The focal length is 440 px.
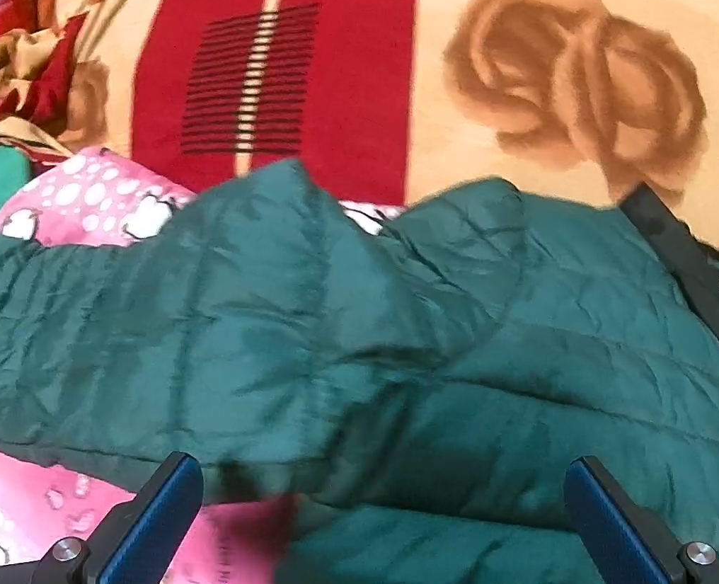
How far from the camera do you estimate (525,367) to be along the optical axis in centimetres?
16.5

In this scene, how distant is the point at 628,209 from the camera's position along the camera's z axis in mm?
255

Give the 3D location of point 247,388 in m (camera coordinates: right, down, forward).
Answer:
(-0.039, 0.033, 0.145)

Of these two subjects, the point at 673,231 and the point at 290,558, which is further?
the point at 673,231

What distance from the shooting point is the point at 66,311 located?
0.216 m

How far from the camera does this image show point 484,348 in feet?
0.563

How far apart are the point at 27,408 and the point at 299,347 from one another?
15.8cm

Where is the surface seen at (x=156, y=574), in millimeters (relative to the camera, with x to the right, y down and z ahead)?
(-46, 61, 74)

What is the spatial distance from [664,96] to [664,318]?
0.176 metres

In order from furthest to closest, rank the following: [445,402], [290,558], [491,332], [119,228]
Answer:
[119,228], [491,332], [445,402], [290,558]

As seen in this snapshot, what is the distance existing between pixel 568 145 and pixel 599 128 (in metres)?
0.028

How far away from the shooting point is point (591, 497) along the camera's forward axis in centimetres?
8.6

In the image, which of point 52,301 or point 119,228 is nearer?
point 52,301

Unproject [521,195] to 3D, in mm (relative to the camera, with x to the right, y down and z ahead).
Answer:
(103, -64, 264)

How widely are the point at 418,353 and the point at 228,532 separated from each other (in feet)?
0.338

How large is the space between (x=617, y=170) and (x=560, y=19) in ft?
0.394

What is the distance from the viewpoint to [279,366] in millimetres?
151

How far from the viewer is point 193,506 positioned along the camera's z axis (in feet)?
0.330

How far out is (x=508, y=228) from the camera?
9.51 inches

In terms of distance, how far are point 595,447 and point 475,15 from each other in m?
0.295

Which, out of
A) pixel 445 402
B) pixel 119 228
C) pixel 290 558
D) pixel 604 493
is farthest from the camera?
pixel 119 228

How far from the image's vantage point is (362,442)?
0.454 ft

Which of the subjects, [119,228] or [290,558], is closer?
[290,558]
